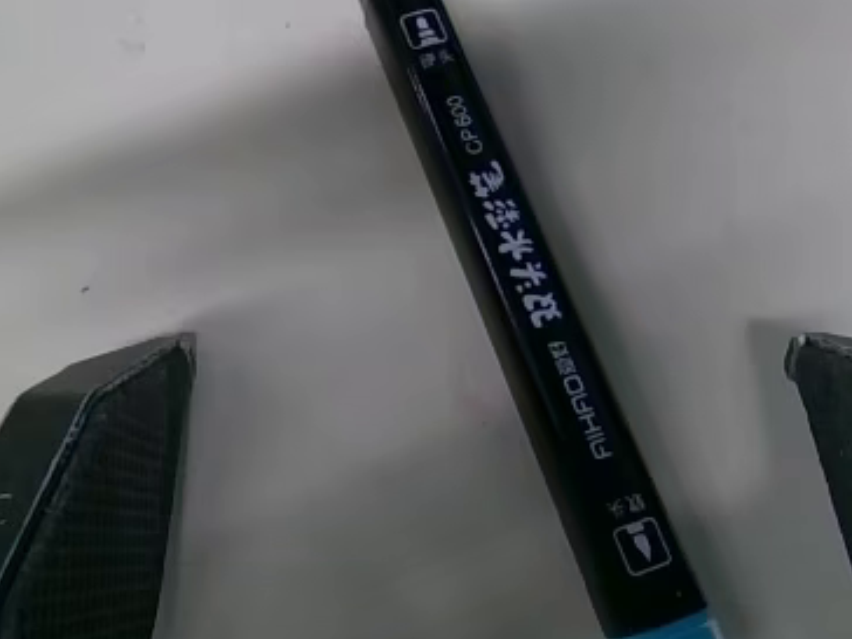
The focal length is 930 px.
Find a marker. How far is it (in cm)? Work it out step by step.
Pixel: (523, 270)
Edge pixels: (515, 404), (601, 367)
Size in pixels = √((601 - 515)² + (404 - 367)²) = 94 px
Actual size ≈ 1.1 cm
Distance = focal length · actual size / size in pixels = 930 · 1.1 / 94 = 10.9 cm
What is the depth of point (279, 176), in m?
0.121
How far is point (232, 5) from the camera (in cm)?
12.9
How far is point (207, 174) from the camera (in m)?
0.120
